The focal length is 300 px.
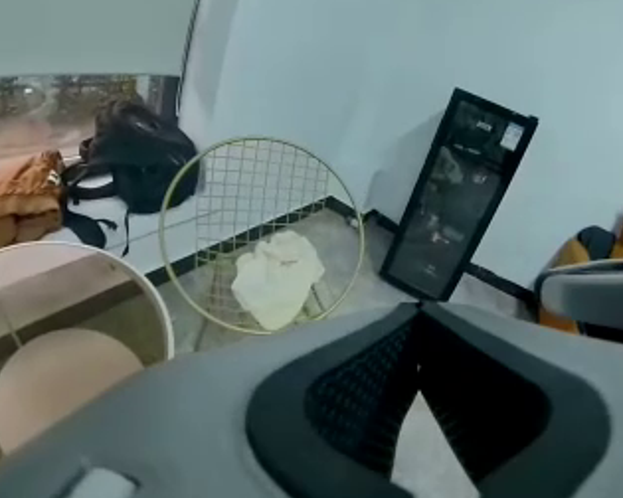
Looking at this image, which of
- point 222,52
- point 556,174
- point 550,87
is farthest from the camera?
point 556,174

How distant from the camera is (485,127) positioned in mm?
994

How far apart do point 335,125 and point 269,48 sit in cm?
68.5

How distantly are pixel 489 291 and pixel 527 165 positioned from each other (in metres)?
0.820

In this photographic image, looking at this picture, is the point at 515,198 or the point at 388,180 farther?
the point at 388,180

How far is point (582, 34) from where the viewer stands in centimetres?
80.1

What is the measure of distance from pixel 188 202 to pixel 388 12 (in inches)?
56.16

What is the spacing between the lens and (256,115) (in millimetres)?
1160

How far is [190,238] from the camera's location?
1.318 meters

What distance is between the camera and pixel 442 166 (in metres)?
1.185

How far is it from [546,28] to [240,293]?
1779 millimetres

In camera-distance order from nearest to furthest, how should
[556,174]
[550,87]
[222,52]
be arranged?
1. [222,52]
2. [550,87]
3. [556,174]

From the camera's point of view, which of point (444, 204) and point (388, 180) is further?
point (388, 180)

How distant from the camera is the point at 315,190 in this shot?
73.25 inches

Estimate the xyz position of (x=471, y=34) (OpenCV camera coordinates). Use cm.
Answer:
(79.6, -113.4, 115.0)

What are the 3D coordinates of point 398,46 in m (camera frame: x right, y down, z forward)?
(0.438, -1.160, 1.413)

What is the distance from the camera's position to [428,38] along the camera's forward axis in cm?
129.8

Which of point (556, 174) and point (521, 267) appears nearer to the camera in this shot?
point (556, 174)

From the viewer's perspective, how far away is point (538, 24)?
3.002 ft

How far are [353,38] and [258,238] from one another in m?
1.153

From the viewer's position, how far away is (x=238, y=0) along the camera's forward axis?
78.2cm

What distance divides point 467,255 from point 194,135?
127.4cm

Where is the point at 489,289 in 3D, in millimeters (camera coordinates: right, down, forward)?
(1056, 307, 1668)
